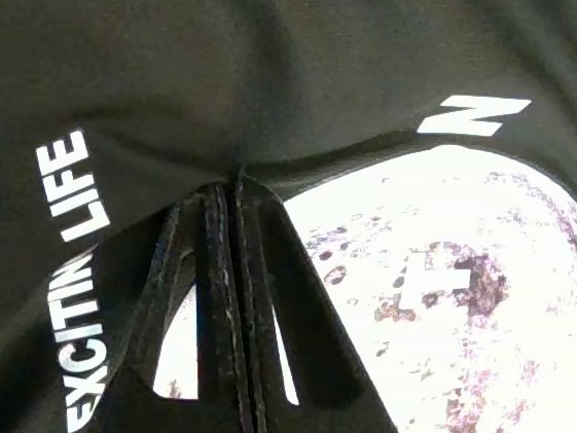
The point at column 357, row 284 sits 13.6 cm from the camera.
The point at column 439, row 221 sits 14.5 cm from the camera.
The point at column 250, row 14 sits 10.7 cm from the camera.
